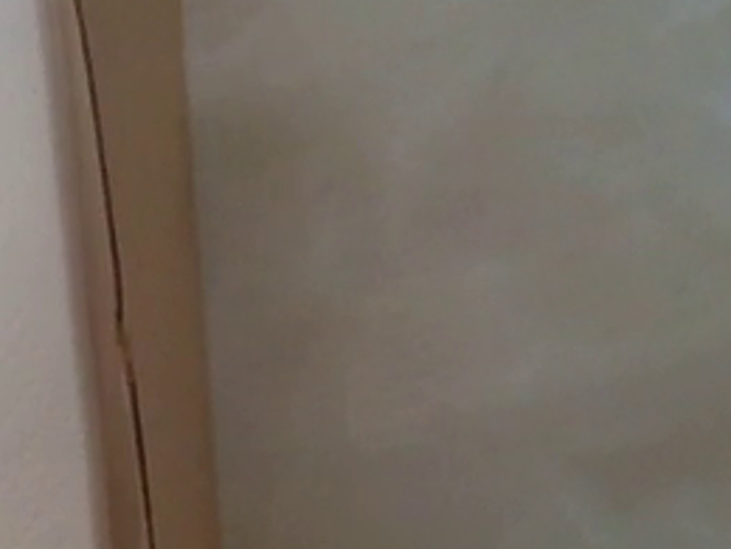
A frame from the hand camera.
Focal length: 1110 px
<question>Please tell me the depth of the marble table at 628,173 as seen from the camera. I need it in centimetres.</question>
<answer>~13.4 centimeters</answer>
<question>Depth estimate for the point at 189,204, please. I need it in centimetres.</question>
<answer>~13.8 centimeters</answer>
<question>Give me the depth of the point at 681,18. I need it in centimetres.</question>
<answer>~13.7 centimeters</answer>
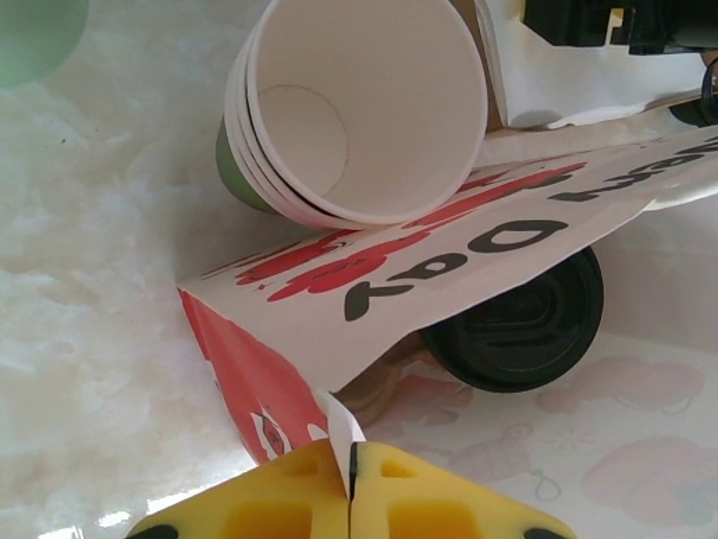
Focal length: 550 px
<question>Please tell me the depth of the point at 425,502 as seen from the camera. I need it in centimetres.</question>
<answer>~7.2 centimeters</answer>
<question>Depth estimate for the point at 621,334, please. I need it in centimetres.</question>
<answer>~28.4 centimeters</answer>
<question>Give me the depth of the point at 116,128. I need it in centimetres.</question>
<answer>~29.5 centimeters</answer>
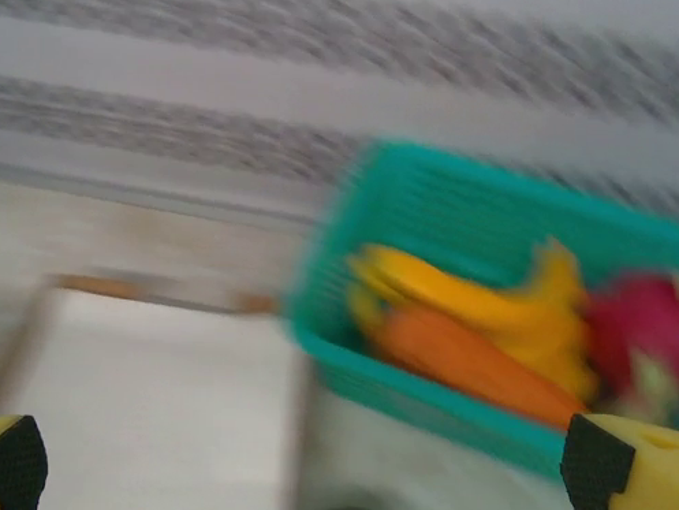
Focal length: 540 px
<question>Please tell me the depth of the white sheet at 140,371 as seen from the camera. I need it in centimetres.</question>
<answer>~39.5 centimeters</answer>
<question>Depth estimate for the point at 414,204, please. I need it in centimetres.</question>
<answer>~54.6 centimeters</answer>
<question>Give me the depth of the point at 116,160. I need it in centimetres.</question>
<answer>~58.1 centimeters</answer>
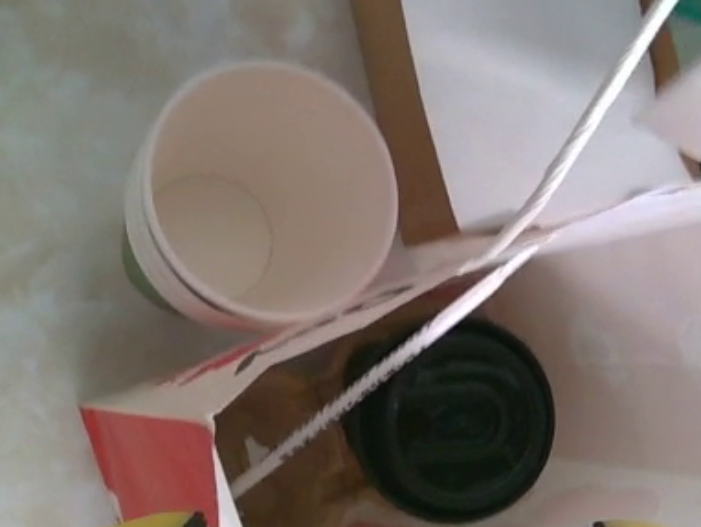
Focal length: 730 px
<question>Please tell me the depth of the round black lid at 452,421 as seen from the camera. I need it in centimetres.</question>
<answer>~29.7 centimeters</answer>
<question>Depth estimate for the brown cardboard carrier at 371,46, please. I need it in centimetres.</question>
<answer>~43.5 centimeters</answer>
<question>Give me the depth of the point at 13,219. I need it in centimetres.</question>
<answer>~35.5 centimeters</answer>
